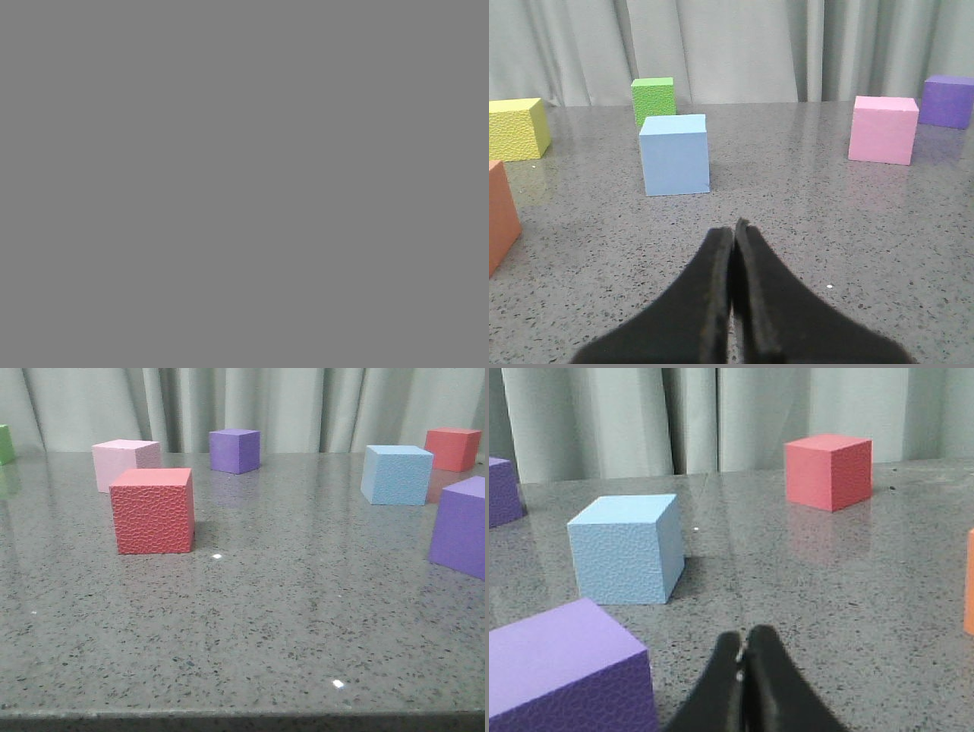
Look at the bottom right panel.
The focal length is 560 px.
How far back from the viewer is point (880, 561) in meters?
0.422

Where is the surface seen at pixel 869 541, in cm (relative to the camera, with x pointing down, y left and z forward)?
(-0.7, -11.3, 45.9)

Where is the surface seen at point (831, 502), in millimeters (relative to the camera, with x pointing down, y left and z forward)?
(-45, -95, 527)

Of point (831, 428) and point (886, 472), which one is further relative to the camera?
point (831, 428)

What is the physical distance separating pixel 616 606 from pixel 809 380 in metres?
0.438

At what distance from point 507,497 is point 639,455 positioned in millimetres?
184

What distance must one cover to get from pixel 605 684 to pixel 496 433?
0.618 meters

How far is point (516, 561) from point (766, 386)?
0.366m

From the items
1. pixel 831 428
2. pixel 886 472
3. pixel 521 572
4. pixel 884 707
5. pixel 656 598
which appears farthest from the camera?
pixel 831 428

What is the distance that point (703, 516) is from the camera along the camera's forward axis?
0.547 meters

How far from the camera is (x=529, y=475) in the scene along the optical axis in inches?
28.33

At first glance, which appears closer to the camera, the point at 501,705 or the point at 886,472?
the point at 501,705

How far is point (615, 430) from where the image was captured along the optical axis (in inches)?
27.55

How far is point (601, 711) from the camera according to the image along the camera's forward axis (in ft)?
0.702

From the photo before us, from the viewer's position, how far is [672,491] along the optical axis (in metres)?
0.638

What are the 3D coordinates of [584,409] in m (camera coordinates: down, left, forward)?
(-0.179, 0.188, 0.711)

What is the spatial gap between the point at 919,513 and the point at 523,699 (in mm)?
409

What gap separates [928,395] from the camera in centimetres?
68.5

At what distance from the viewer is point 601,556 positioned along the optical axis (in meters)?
0.376

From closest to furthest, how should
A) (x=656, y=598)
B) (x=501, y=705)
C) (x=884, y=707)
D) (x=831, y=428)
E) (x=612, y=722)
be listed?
(x=501, y=705) < (x=612, y=722) < (x=884, y=707) < (x=656, y=598) < (x=831, y=428)

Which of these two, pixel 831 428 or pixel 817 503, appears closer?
pixel 817 503

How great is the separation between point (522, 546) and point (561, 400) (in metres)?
0.271

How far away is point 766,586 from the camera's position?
0.399m
